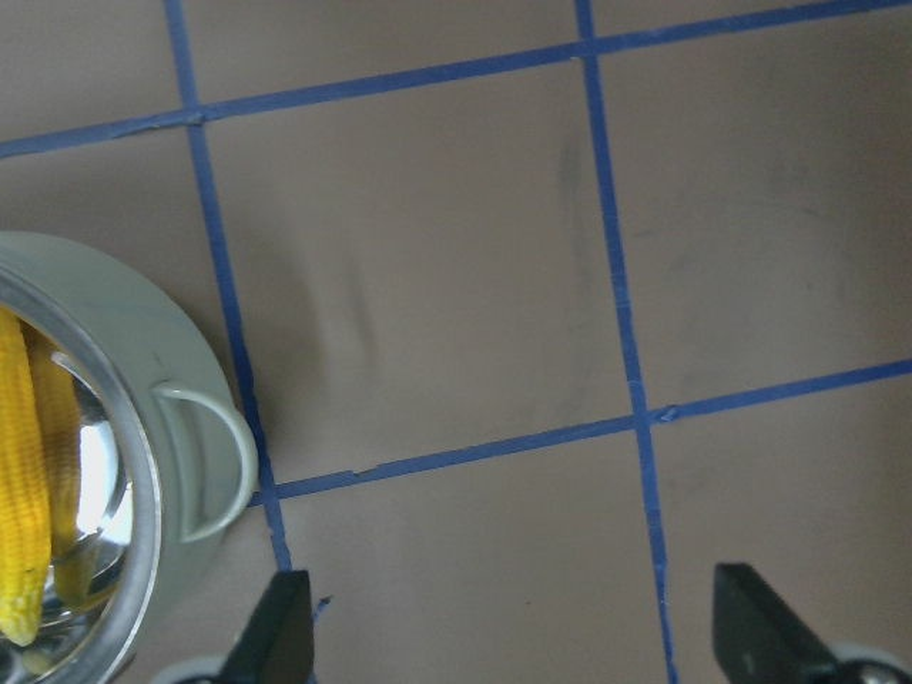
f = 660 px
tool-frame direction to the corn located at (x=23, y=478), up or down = Down.
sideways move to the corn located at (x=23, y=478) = 237 mm to the left.
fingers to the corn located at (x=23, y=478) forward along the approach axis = 172 mm.
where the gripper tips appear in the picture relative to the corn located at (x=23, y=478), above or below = Below.
